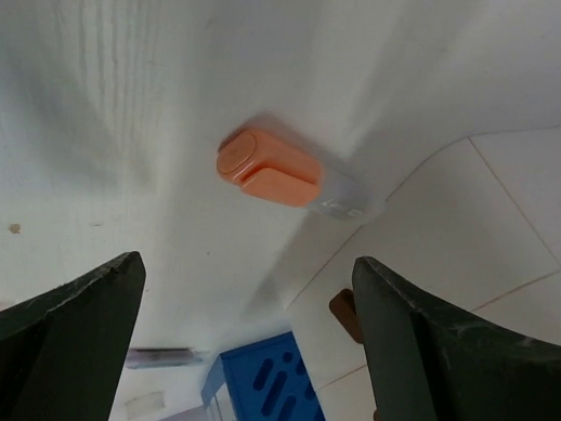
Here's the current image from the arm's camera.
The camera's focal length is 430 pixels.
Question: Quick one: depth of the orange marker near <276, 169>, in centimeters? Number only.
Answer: 16.1

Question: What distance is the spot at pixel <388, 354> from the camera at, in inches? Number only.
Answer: 4.1

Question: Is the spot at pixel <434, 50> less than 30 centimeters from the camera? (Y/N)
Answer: Y

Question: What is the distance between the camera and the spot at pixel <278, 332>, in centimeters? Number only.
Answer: 51.5

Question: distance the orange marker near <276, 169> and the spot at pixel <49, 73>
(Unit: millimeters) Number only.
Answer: 83

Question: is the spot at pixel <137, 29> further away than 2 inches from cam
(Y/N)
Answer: Y

